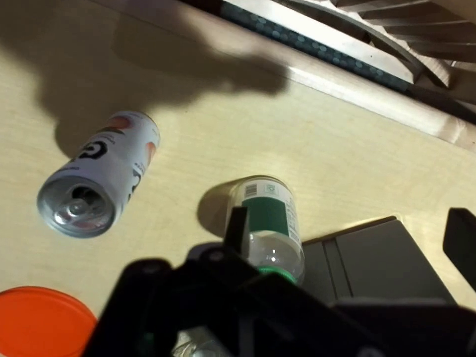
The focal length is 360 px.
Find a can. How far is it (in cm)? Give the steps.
Location: (84, 195)
Endpoints: (79, 151), (128, 201)
Size in pixels = sqrt((128 - 79)^2 + (201 - 151)^2) = 70 px
True size: about 5.2 cm
Distance from the camera = focal length * true size / size in pixels = 360 * 5.2 / 70 = 26.7 cm
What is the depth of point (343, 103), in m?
0.396
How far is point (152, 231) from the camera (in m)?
0.460
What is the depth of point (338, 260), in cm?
44.2
